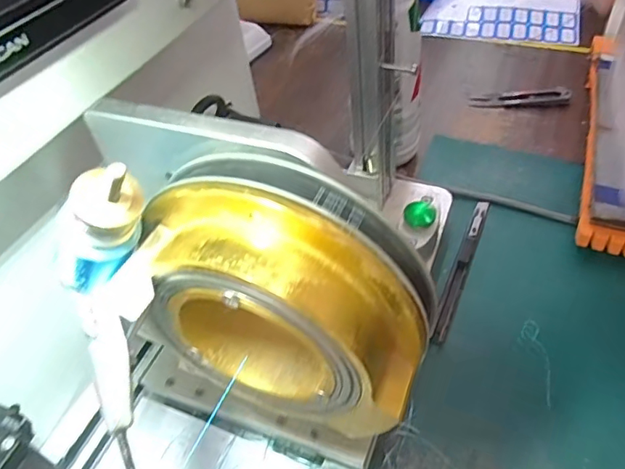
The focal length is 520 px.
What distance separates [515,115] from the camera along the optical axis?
1.736 ft

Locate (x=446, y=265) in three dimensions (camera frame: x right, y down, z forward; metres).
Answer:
(0.106, 0.024, 0.403)

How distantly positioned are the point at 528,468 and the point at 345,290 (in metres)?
0.200

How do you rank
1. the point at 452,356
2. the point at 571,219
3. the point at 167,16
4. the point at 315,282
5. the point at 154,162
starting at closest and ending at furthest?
the point at 315,282
the point at 154,162
the point at 167,16
the point at 452,356
the point at 571,219

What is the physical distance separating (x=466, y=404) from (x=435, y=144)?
0.268 metres

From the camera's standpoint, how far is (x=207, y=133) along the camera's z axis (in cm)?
18.8

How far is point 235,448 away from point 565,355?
0.217 m

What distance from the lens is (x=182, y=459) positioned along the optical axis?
29.3 centimetres

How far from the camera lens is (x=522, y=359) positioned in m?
0.337

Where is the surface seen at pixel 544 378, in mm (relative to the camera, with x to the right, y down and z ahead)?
(147, 92, 323)

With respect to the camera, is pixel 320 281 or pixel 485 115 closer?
pixel 320 281

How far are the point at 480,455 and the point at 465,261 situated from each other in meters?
0.146

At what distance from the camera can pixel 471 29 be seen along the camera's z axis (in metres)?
0.649

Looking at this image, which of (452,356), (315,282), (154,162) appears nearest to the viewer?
(315,282)

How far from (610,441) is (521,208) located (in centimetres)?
20.1

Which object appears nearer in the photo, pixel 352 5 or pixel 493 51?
pixel 352 5

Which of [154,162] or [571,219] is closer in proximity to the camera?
[154,162]

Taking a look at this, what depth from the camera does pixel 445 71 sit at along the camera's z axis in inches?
23.46

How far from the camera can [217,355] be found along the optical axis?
0.730ft

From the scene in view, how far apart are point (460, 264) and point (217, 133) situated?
0.262 metres

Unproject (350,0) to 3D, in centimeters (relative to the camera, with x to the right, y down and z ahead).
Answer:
(2.3, -13.9, 30.4)

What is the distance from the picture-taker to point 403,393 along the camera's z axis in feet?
0.634

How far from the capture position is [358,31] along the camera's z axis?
0.319 metres
